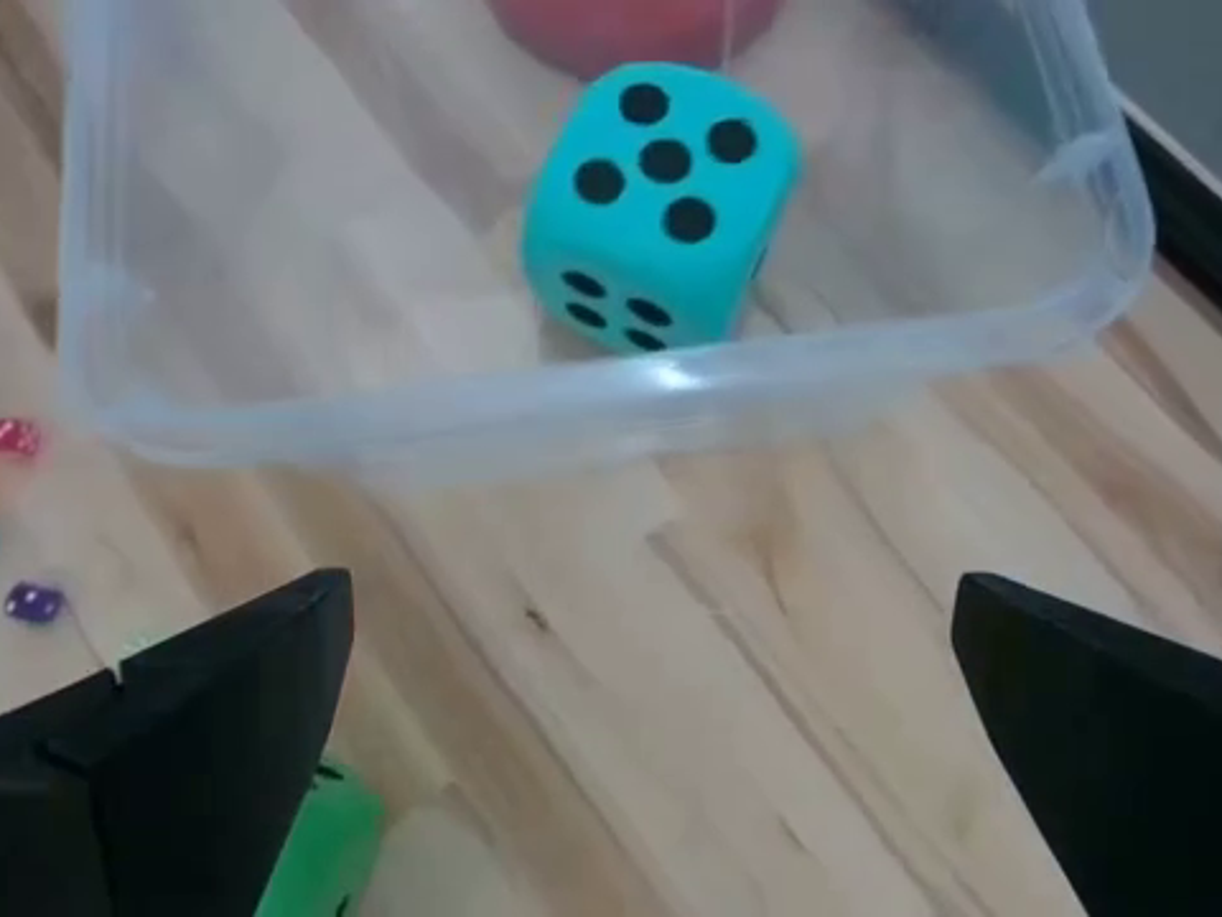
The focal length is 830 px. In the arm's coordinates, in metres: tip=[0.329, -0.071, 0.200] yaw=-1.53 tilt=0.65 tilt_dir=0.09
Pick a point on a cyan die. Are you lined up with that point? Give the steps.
Cyan die: pixel (665, 182)
Going straight down, the gripper lands at: (631, 673)
Offset right in the picture ≈ 0.012 m
Offset up in the picture ≈ 0.152 m
Picture right, in the arm's axes = (cos(yaw), sin(yaw)) = (cos(-1.53), sin(-1.53)) = (0.041, -0.999)
Picture up, in the arm's axes = (-sin(yaw), cos(yaw)) = (0.999, 0.041)
Move = offset right · picture right + offset up · picture up = 0.012 · (0.041, -0.999) + 0.152 · (0.999, 0.041) = (0.152, -0.006) m
Target = tip + move = (0.329, -0.071) + (0.152, -0.006) = (0.481, -0.077) m
Distance to move = √(0.152² + (-0.006)²) = 0.152 m
Lined up (within 0.02 m)? 0.152 ≥ 0.02, so no
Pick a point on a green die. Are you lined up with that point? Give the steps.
Green die: pixel (332, 849)
Going straight down, the gripper lands at: (631, 673)
Offset right in the picture ≈ -0.089 m
Offset up in the picture ≈ -0.053 m
Picture right, in the arm's axes = (cos(yaw), sin(yaw)) = (cos(-1.53), sin(-1.53)) = (0.041, -0.999)
Picture up, in the arm's axes = (-sin(yaw), cos(yaw)) = (0.999, 0.041)
Move = offset right · picture right + offset up · picture up = -0.089 · (0.041, -0.999) + (-0.053) · (0.999, 0.041) = (-0.057, 0.087) m
Target = tip + move = (0.329, -0.071) + (-0.057, 0.087) = (0.272, 0.016) m
Distance to move = √((-0.057)² + 0.087²) = 0.104 m
Lined up (within 0.02 m)? 0.104 ≥ 0.02, so no
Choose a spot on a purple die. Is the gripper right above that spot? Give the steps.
Purple die: pixel (31, 599)
Going straight down, the gripper lands at: (631, 673)
Offset right in the picture ≈ -0.229 m
Offset up in the picture ≈ 0.026 m
Picture right, in the arm's axes = (cos(yaw), sin(yaw)) = (cos(-1.53), sin(-1.53)) = (0.041, -0.999)
Picture up, in the arm's axes = (-sin(yaw), cos(yaw)) = (0.999, 0.041)
Move = offset right · picture right + offset up · picture up = -0.229 · (0.041, -0.999) + 0.026 · (0.999, 0.041) = (0.017, 0.230) m
Target = tip + move = (0.329, -0.071) + (0.017, 0.230) = (0.346, 0.159) m
Distance to move = √(0.017² + 0.230²) = 0.231 m
Lined up (within 0.02 m)? 0.231 ≥ 0.02, so no
